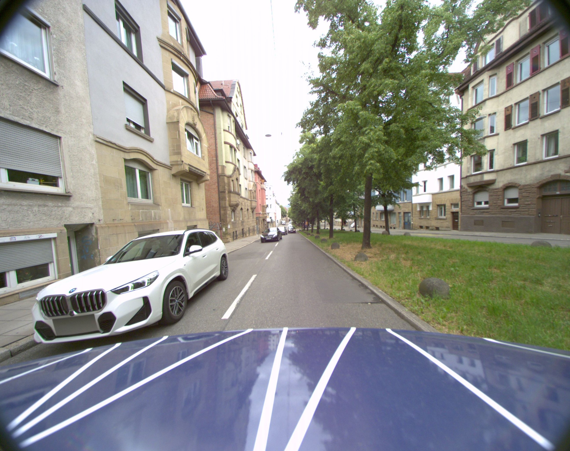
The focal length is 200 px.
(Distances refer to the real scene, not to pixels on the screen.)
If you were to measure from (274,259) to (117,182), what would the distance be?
23.4ft

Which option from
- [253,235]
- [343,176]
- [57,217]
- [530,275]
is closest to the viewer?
[530,275]

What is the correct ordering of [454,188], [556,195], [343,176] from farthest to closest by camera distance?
1. [454,188]
2. [556,195]
3. [343,176]

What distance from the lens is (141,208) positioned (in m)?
8.97

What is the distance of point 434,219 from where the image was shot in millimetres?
25636

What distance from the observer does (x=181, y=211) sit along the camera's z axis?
12.2 m

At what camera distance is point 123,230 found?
25.7 ft

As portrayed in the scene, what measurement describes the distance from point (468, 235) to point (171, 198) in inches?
940

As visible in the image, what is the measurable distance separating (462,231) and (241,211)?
26037mm

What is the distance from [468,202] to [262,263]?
76.6 ft

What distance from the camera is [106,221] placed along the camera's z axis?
7233mm

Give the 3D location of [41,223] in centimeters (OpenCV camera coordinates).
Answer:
(-652, -11, 533)

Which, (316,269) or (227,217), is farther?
(227,217)

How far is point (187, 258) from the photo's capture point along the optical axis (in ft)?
14.4

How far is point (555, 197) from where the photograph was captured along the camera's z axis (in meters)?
14.2

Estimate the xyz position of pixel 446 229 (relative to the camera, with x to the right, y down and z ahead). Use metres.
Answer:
(18.99, 0.20, 23.71)

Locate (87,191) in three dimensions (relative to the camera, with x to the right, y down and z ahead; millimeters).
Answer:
(-6537, -1196, 6574)

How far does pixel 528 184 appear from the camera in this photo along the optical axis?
605 inches

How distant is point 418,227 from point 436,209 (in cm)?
424

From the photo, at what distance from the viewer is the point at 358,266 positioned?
7.04 meters

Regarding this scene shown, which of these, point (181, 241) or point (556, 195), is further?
point (556, 195)

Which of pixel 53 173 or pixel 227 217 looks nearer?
pixel 53 173

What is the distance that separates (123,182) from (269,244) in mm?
12053
